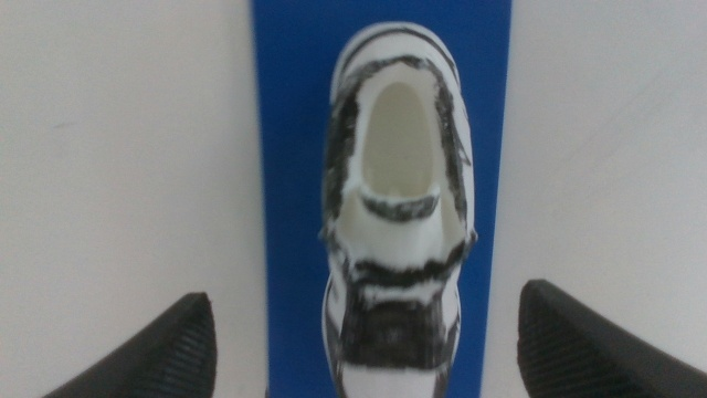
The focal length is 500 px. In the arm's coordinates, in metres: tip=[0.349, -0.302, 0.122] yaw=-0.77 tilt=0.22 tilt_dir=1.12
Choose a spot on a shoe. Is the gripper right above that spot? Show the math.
Shoe: pixel (399, 236)
Where the gripper would land: (373, 294)
Offset right in the image ≈ 0.007 m
Offset up in the image ≈ 0.017 m
Image right, in the arm's axes = (cos(yaw), sin(yaw)) = (cos(-0.77), sin(-0.77)) = (0.718, -0.696)
Image up, in the arm's axes = (-sin(yaw), cos(yaw)) = (0.696, 0.718)
Move = offset right × image right + offset up × image up = 0.007 × (0.718, -0.696) + 0.017 × (0.696, 0.718) = (0.017, 0.007) m
Goal = tip + move = (0.349, -0.302) + (0.017, 0.007) = (0.366, -0.295) m
Distance to move = √(0.017² + 0.007²) = 0.018 m
Lined up (within 0.02 m)? 0.018 < 0.02, so yes
